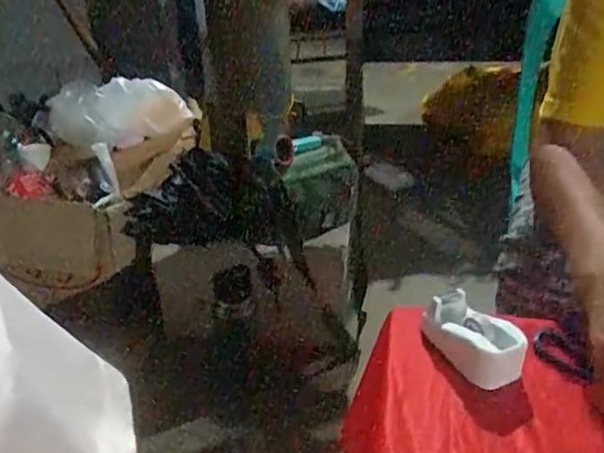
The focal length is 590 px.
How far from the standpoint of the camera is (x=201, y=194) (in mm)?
1144

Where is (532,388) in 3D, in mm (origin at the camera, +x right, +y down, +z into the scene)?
(205, 144, 527)

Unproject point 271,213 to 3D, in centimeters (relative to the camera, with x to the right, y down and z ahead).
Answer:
(-5.7, -2.4, 111.0)

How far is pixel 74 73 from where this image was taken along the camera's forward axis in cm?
135.6

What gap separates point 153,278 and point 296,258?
0.32 m

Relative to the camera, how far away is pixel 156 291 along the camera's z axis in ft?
4.09

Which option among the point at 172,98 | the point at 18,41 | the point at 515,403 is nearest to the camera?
the point at 515,403

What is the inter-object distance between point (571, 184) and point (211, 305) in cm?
75.7

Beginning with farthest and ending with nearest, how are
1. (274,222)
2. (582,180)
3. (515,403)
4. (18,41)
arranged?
(18,41)
(274,222)
(582,180)
(515,403)

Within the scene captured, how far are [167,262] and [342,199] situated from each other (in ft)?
1.27

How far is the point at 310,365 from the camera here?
3.838 ft

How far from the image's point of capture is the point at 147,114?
4.212ft

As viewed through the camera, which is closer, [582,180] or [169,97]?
[582,180]

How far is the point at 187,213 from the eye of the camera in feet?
3.82

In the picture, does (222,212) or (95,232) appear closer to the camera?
(222,212)

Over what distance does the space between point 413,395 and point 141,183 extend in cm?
85.4

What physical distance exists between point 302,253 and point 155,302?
354 millimetres

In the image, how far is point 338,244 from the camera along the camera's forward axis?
1.10 meters

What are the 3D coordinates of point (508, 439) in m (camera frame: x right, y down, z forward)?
(0.169, 0.174, 0.485)

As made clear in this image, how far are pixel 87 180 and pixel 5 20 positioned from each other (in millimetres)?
475

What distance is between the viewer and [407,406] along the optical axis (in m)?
0.51

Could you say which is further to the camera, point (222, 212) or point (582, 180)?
point (222, 212)

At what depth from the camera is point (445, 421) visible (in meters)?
0.49
